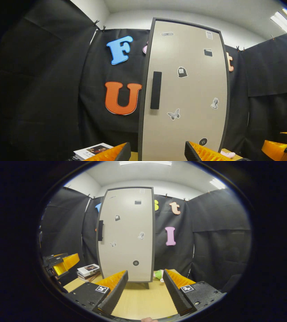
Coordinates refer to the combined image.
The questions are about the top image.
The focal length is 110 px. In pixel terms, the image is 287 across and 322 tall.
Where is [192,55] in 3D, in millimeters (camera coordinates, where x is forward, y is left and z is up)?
(419, -199, 125)

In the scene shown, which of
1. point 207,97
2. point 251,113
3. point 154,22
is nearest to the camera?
point 207,97

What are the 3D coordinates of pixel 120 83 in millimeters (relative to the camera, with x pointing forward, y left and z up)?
(889, 182, -21)

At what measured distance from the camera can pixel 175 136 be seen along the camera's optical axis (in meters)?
0.344

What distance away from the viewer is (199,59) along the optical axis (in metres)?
0.414

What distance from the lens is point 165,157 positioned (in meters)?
0.327

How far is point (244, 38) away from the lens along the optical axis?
39.52 inches

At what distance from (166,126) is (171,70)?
23.8cm

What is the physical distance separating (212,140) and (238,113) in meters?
0.837

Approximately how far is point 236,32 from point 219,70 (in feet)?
4.518

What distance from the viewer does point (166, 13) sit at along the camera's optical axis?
1165 millimetres

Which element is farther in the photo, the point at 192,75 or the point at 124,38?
the point at 124,38

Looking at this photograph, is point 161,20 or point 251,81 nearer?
point 161,20

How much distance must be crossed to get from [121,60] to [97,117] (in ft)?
1.914

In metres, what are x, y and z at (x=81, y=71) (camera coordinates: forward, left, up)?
(0.872, 0.553, 0.106)

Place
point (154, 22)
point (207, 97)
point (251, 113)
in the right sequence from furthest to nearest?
point (251, 113), point (154, 22), point (207, 97)

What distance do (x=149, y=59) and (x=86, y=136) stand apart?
2.984ft

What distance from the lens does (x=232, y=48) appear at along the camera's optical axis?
972 mm

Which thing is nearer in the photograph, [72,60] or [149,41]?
[149,41]

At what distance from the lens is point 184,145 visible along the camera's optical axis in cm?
33.2

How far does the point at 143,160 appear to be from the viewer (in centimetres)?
32.9

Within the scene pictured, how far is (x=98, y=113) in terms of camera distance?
816 millimetres

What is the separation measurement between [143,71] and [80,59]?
0.756 m
